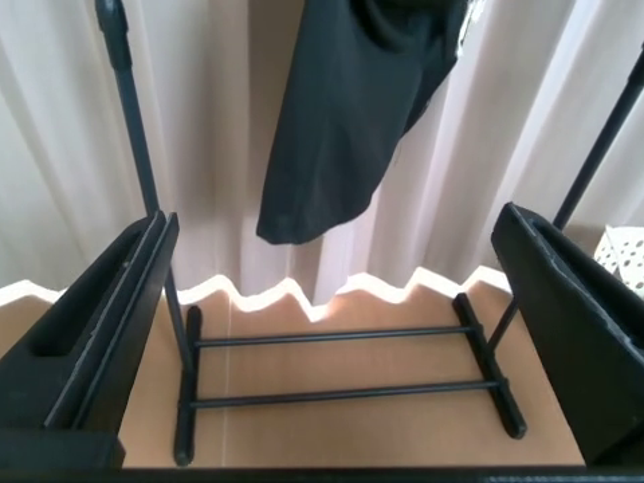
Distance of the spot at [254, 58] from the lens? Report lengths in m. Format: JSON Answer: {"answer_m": 0.859}
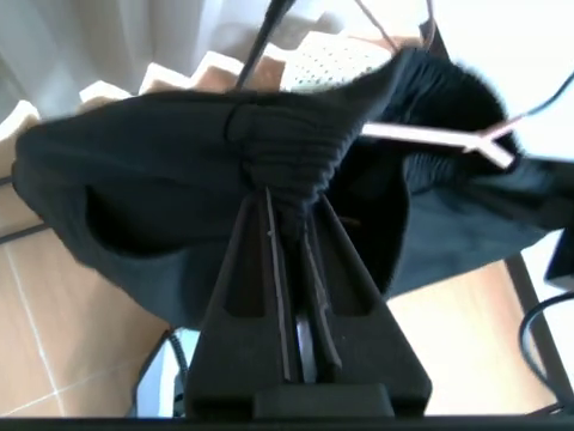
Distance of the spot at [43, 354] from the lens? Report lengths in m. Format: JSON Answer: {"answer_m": 1.051}
